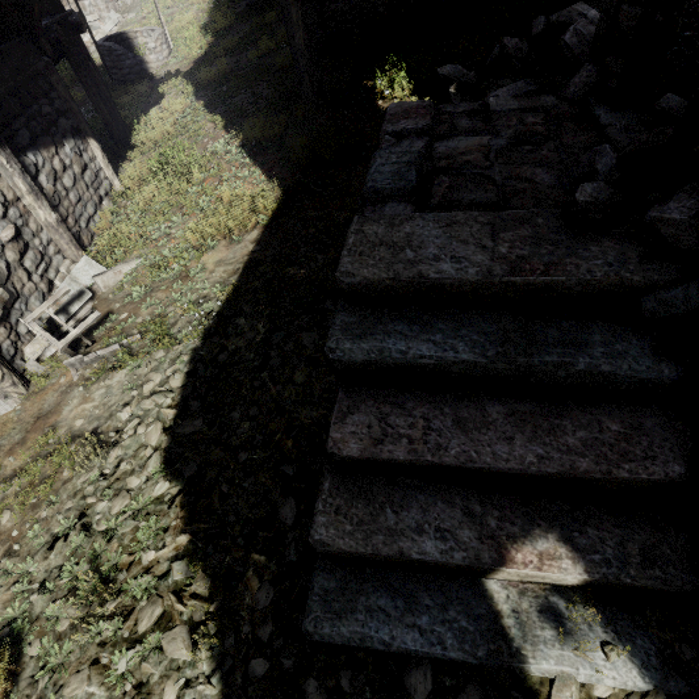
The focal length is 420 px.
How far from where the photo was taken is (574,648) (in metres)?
2.38

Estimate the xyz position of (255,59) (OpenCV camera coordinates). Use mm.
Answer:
(-2305, -7149, 11047)

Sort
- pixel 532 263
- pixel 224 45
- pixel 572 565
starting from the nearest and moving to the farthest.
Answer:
pixel 572 565 < pixel 532 263 < pixel 224 45

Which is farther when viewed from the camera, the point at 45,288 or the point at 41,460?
the point at 45,288

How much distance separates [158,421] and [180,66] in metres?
12.7

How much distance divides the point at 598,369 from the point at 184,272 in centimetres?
527

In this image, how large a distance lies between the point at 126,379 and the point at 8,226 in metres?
2.64

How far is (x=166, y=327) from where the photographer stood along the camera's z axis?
5.23 metres

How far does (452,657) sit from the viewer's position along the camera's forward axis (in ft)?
8.05

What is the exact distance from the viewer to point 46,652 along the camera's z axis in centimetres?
308

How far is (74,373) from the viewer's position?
16.7 feet

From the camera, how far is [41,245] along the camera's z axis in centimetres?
605

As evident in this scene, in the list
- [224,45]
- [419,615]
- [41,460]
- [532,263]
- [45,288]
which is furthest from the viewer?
[224,45]

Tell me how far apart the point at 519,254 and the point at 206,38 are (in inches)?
576

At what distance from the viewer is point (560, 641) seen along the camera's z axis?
240 centimetres

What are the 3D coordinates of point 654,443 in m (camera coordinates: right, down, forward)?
(1.91, 0.60, 2.55)

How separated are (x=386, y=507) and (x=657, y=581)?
64.5 inches

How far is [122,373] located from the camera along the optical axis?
16.2ft

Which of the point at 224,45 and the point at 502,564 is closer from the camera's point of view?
the point at 502,564

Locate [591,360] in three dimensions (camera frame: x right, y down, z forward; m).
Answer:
(1.56, 0.08, 2.67)

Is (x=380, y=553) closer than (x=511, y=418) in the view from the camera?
Yes

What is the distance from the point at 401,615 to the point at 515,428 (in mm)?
1442

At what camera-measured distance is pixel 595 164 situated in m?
3.43
